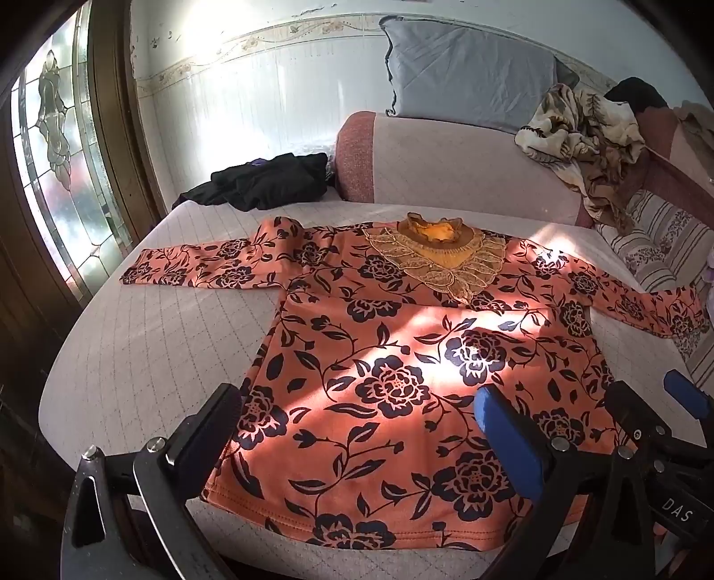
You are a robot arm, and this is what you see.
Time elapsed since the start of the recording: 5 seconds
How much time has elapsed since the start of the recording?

5 seconds

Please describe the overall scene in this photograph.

An orange garment with a dark floral print is spread out on a pale quilted surface, with black gripper jaws visible in the foreground. Behind it are a pink and beige upholstered backrest, a grey cushion and several crumpled fabrics. A leaded glass panel in a dark frame stands on the left, and sunlight falls across the garment.

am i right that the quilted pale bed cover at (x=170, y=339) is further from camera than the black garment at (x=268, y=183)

no

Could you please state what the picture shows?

The picture shows a long-sleeved orange floral garment laid flat on a pale quilted surface, with robotic gripper jaws in front of it.

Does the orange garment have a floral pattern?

Yes, the orange garment has a floral pattern.

